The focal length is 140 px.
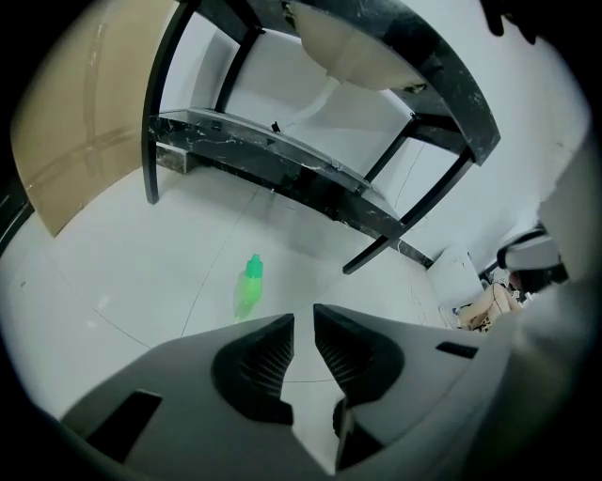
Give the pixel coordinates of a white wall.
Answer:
(273, 85)

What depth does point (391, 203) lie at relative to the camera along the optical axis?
89.2cm

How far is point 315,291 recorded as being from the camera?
536 mm

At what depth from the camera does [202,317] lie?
30.4cm

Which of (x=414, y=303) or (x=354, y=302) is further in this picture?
(x=414, y=303)

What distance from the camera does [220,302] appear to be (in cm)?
35.4

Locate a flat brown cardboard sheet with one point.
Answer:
(75,122)

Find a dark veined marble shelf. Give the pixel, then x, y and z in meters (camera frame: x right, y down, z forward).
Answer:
(282, 155), at (-0.048, -0.204, 0.314)

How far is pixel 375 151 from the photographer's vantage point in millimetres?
677

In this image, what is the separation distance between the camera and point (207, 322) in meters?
0.30

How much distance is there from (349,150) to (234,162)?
63.9cm

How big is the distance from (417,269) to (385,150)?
127.8 centimetres

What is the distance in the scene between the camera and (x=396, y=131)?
1.915 feet

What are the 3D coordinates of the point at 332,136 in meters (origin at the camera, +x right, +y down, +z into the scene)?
(0.157, -0.539, 0.642)

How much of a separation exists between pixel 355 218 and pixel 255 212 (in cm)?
46.3

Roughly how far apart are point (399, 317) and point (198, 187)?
4.185 feet

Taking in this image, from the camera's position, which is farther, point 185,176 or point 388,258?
point 388,258

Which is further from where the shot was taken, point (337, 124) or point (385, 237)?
point (337, 124)

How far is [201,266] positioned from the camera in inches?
15.27

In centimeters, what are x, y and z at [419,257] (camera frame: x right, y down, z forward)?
(131.7, 21.1, 132.2)
